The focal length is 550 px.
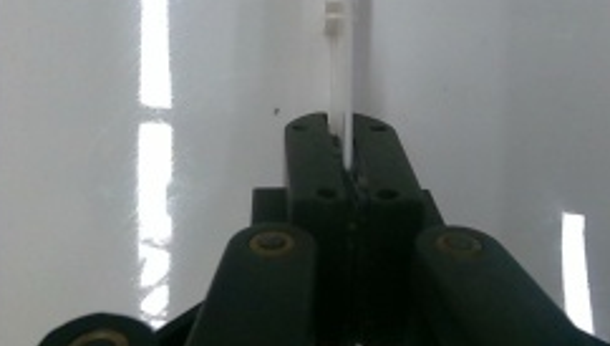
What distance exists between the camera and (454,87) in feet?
0.57

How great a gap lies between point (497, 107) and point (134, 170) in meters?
0.12

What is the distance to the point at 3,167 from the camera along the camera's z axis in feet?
0.56

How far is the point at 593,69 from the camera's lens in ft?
0.57

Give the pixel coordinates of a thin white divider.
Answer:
[341,18]

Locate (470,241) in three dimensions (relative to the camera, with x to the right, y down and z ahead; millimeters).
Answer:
(24, 10, 79)

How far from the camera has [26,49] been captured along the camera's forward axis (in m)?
0.17

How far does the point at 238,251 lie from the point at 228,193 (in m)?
0.10

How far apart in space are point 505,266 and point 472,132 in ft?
0.35

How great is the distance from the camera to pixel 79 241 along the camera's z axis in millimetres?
172

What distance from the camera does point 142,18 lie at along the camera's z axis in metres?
0.17

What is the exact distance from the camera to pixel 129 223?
0.565ft

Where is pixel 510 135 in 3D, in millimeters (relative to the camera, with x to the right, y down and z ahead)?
(65, -12, 173)

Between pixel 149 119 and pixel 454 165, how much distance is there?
0.10m

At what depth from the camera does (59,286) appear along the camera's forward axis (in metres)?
0.17
